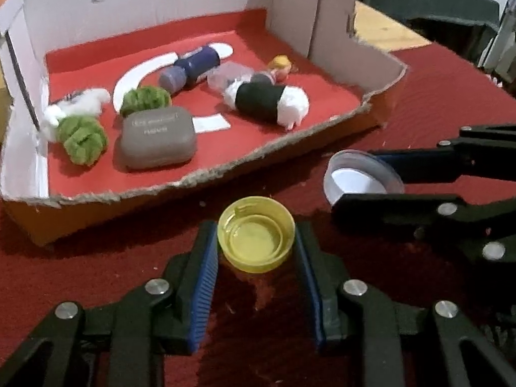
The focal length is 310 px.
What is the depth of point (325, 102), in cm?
24.7
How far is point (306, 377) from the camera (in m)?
0.108
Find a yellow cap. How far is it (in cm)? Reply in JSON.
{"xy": [256, 241], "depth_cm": 11.9}
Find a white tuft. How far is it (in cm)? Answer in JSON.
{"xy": [89, 103], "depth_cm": 19.1}
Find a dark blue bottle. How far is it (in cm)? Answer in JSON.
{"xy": [195, 66], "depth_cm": 25.0}
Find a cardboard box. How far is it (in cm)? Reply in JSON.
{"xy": [179, 190], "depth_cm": 14.7}
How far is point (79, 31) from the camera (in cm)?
25.2
